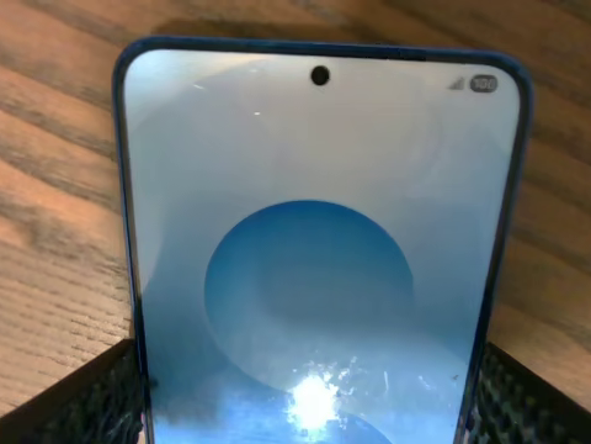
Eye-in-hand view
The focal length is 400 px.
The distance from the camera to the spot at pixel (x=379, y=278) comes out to eighty millimetres.
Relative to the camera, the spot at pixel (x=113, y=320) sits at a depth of ninety-seven millimetres.
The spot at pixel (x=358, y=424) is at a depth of eighty-nine millimetres.
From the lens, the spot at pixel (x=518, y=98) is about seventy millimetres away.
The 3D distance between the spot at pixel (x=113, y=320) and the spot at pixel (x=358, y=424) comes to sixty-two millimetres.
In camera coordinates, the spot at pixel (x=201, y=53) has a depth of seventy-one millimetres.
